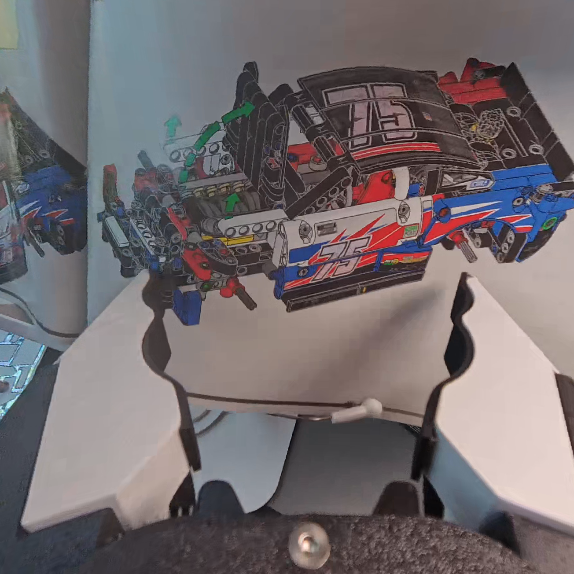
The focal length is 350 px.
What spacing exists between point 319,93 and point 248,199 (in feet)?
0.152

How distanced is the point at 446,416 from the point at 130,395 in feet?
0.219

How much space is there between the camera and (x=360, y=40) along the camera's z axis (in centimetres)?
12.4

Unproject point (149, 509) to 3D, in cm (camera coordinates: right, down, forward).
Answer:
(-2.4, 4.0, 6.5)

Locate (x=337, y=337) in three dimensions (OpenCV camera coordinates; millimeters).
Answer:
(24, 23, 157)

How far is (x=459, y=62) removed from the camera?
0.404ft

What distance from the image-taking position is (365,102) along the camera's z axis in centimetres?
12.9

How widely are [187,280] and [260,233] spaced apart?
0.038m

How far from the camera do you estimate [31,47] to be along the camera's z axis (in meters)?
0.162

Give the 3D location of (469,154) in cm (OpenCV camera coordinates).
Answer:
(7.0, -5.0, 13.1)

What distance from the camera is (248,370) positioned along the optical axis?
0.163 m

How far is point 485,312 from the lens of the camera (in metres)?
0.099

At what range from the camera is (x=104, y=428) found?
7.2 cm

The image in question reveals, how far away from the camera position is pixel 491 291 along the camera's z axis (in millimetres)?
143

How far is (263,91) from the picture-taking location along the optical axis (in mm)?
132
